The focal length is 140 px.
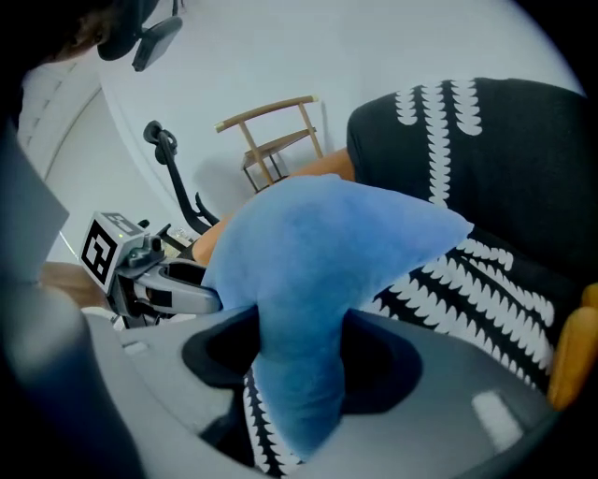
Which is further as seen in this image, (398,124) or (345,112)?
(345,112)

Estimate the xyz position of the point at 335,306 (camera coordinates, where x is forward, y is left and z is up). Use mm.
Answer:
(78, -20, -39)

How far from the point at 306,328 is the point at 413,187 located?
0.359 meters

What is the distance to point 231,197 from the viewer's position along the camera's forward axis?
1016 millimetres

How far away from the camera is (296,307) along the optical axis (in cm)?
7.6

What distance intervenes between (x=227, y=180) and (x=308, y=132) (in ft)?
2.505

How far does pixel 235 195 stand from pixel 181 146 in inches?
22.03

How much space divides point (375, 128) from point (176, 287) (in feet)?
1.552

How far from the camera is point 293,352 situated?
0.238 ft

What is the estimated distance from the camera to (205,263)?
331mm

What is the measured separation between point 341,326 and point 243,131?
520 mm

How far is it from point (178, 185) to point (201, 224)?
192mm

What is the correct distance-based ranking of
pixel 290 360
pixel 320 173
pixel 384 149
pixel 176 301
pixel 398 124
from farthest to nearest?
pixel 320 173 > pixel 384 149 > pixel 398 124 > pixel 176 301 > pixel 290 360

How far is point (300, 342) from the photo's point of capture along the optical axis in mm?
73

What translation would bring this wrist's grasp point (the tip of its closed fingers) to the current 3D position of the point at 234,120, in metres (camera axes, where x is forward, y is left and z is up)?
(0.219, 0.192, 0.410)

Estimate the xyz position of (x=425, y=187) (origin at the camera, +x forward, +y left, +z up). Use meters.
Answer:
(0.238, -0.267, 0.113)

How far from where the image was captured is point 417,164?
0.231 meters

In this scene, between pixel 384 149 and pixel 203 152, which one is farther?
pixel 203 152

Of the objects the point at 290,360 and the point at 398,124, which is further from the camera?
the point at 398,124

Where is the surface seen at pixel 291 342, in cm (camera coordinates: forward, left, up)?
(7.3, 0.6, -6.0)

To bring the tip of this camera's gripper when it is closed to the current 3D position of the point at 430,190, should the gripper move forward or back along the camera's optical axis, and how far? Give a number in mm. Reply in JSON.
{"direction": "forward", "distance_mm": 125}

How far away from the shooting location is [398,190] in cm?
30.3

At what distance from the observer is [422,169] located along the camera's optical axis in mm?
225

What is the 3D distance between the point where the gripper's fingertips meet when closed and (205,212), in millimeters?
760

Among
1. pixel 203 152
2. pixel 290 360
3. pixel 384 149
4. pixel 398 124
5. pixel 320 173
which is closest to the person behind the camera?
pixel 290 360

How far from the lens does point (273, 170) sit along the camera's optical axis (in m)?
1.028

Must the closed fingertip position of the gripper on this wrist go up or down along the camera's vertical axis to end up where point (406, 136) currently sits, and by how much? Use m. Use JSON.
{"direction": "up", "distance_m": 0.274}
